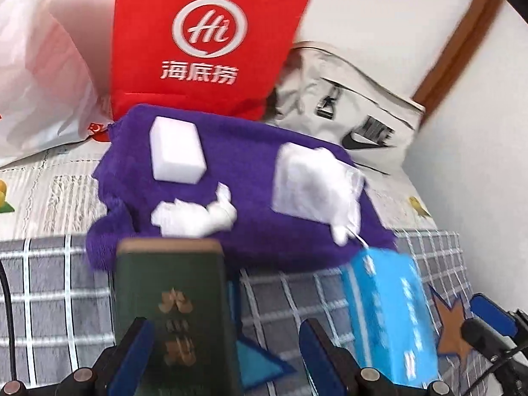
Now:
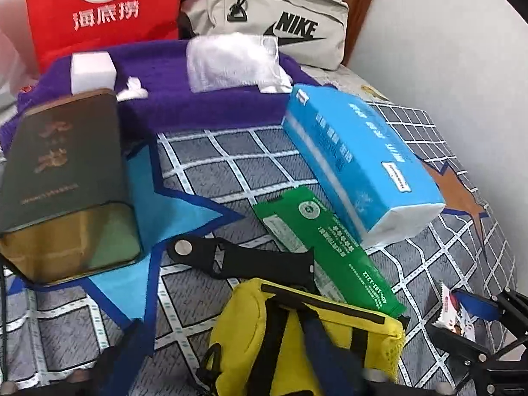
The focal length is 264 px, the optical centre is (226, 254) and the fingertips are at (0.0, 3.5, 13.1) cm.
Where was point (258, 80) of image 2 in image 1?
[334, 220]
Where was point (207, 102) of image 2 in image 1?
[287, 243]
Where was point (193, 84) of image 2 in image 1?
[276, 201]
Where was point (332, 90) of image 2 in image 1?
[394, 254]
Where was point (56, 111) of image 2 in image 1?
[168, 264]
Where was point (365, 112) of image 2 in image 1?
[411, 289]
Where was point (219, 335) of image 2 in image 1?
out of view
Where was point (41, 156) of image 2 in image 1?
[168, 342]
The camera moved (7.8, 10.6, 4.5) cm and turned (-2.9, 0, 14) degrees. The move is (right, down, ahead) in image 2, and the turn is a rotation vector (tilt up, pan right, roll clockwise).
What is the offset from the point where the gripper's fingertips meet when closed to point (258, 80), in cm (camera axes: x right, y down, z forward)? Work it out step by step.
In image 1: (334, 220)
Lens distortion: too large to triangulate
Depth by eye ≈ 24.2 cm
Right of the camera ≈ 3.6 cm
Down from the camera ≈ -19.1 cm
From the fingertips = (right, down, depth) - fingertips = (3.6, -19.1, 24.2) - (0.0, 3.5, 13.1) = (3.6, -22.6, 11.1) cm
Between the fingers? no
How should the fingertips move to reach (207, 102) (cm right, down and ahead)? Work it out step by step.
In image 1: (287, 243)
Lens distortion: too large to triangulate
Depth by eye ≈ 20.2 cm
Right of the camera ≈ -1.6 cm
Down from the camera ≈ -13.2 cm
From the fingertips = (right, down, depth) - fingertips = (-1.6, -13.2, 20.2) - (0.0, 3.5, 13.1) = (-1.6, -16.7, 7.1) cm
Between the fingers? no
